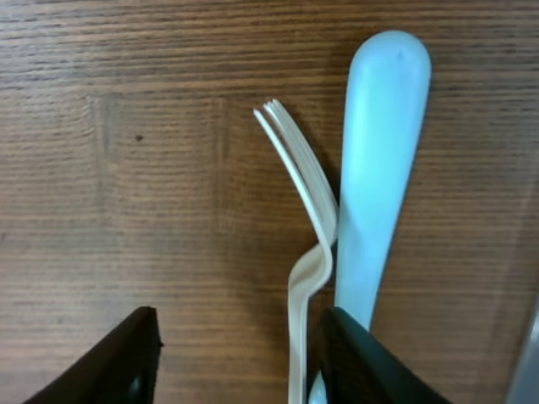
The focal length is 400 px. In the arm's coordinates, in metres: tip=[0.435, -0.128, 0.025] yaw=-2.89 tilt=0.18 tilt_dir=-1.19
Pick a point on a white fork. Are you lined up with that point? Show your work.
White fork: pixel (309, 275)
Where the gripper would land: (243, 258)
Error right in the image ≈ 0.022 m
Error up in the image ≈ -0.005 m
Image right, in the arm's axes = (cos(yaw), sin(yaw)) = (cos(-2.89), sin(-2.89)) = (-0.969, -0.249)
Image up, in the arm's axes = (-sin(yaw), cos(yaw)) = (0.249, -0.969)
Move = error right × image right + error up × image up = 0.022 × (-0.969, -0.249) + (-0.005) × (0.249, -0.969) = (-0.023, -0.001) m
Target = tip + move = (0.435, -0.128) + (-0.023, -0.001) = (0.412, -0.129) m
Length of the move = √((-0.023)² + (-0.001)²) = 0.023 m
Lined up (within 0.02 m)? 0.023 ≥ 0.02, so no
